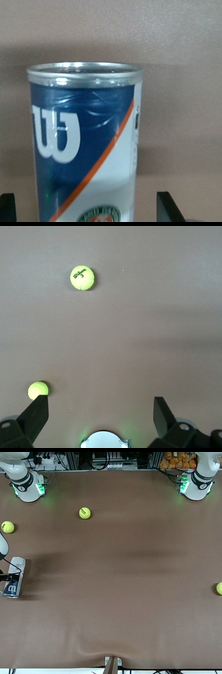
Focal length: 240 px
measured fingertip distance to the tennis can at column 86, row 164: 5.1 cm
